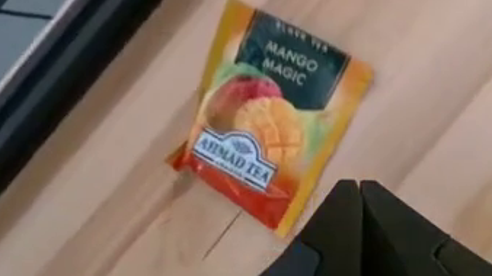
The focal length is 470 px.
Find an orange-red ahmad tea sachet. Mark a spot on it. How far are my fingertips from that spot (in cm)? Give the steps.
Where the fingertips would meet: at (360, 205), depth ≈ 11.0 cm
Orange-red ahmad tea sachet: at (281, 84), depth ≈ 18.9 cm
Forward = object depth − fingertip depth = 18.9 − 11.0 = 7.9 cm
Right of the fingertips ≈ -2.4 cm
Down from the fingertips ≈ -3.4 cm
Distance = √(forward² + right² + down²) = √(7.9² + (-2.4)² + (-3.4)²) = 8.9 cm
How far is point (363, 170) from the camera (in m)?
0.183
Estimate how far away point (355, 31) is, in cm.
19.1
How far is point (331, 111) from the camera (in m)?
0.187
